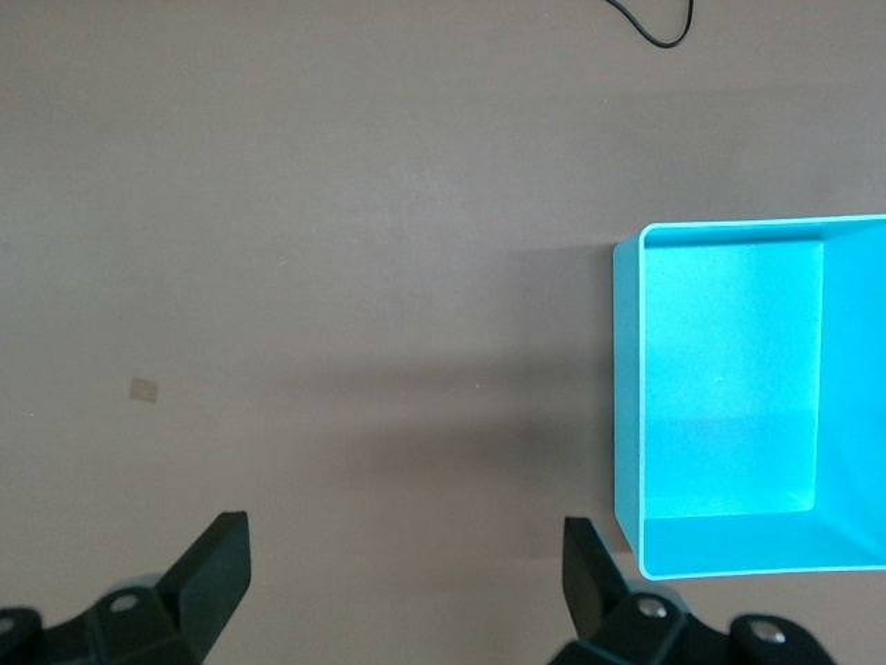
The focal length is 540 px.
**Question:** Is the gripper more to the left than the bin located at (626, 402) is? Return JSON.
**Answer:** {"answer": true}

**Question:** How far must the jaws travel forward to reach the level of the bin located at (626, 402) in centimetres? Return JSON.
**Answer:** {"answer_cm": 34.3}

